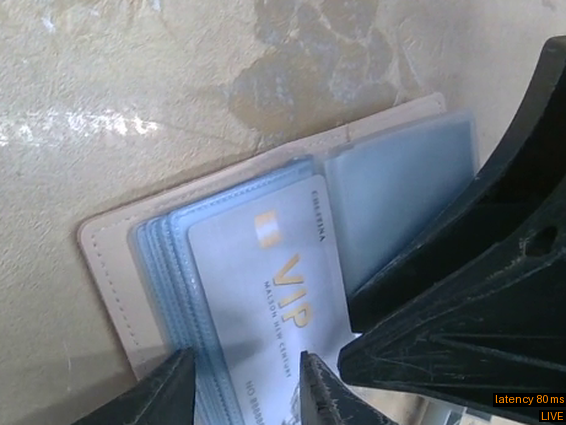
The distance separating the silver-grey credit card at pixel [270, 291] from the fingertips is 26 millimeters.
